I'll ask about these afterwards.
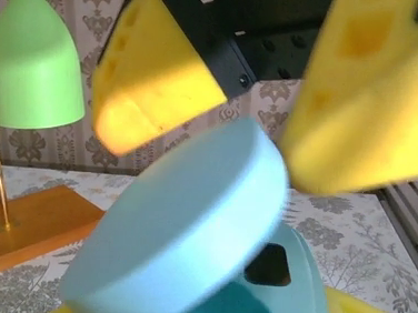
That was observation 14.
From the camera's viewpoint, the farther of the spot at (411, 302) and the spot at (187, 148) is the spot at (411, 302).
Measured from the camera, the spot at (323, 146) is eight centimetres away.
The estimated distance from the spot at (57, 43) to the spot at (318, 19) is twenty-six centimetres.
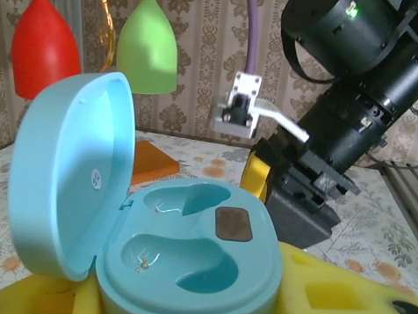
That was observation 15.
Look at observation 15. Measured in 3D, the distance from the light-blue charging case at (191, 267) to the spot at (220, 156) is sixty-two centimetres.
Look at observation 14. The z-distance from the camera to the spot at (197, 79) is eighteen centimetres.
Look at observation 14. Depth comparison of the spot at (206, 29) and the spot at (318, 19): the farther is the spot at (206, 29).
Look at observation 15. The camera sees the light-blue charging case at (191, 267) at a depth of seven centimetres.
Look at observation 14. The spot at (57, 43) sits thirty-six centimetres from the camera.
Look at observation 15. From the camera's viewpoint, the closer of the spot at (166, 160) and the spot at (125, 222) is the spot at (125, 222).
